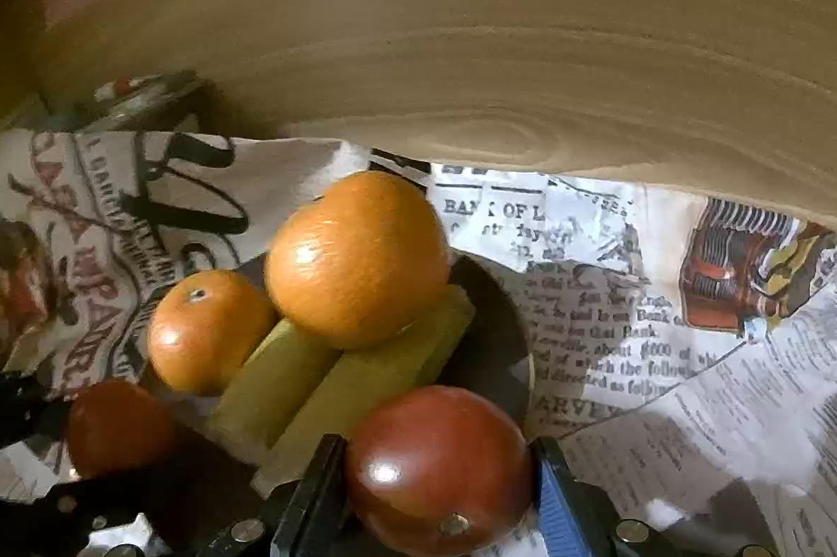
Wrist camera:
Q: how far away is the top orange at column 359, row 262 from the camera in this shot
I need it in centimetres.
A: 12.9 centimeters.
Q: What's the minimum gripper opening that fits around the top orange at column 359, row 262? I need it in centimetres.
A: About 6.2 centimeters, judging by the image.
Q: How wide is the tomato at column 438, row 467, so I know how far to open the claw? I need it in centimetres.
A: roughly 4.6 centimeters
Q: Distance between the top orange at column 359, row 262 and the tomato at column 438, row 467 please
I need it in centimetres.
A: Roughly 6.6 centimeters in a straight line.
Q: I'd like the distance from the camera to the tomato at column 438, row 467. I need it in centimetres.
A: Roughly 9.7 centimeters.
